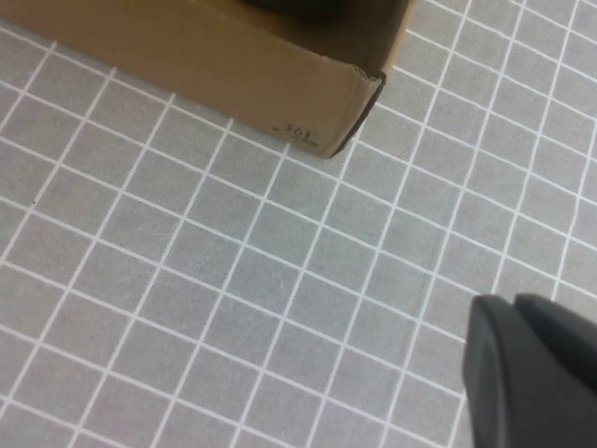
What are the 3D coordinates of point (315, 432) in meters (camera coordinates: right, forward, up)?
(0.012, 0.390, -0.144)

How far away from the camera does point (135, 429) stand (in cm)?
36.8

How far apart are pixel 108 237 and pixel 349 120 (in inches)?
7.38

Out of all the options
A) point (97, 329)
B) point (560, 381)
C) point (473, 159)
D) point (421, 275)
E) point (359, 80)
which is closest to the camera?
point (560, 381)

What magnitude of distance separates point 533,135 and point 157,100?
31.8 cm

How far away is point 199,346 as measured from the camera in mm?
391

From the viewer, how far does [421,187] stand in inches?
18.14

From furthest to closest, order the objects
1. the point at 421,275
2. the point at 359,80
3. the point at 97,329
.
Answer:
1. the point at 421,275
2. the point at 97,329
3. the point at 359,80

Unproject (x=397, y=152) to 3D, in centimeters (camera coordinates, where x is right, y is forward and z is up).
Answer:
(8.1, 46.6, 5.9)

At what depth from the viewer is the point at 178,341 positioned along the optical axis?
0.389 meters

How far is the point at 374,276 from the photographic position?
1.413 ft

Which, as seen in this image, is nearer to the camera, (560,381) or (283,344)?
(560,381)

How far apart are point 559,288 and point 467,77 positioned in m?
0.195

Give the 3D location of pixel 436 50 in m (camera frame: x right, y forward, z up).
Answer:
(0.121, 0.503, 0.153)

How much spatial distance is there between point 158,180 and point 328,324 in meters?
0.165

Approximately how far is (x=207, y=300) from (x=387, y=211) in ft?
0.514

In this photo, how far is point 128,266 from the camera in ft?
1.303

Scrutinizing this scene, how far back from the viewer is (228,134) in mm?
441

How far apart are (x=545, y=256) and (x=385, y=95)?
0.186 meters

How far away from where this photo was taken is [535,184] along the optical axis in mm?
482

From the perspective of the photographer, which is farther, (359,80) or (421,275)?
(421,275)

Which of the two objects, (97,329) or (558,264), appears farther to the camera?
(558,264)

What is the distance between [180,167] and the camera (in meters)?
0.426
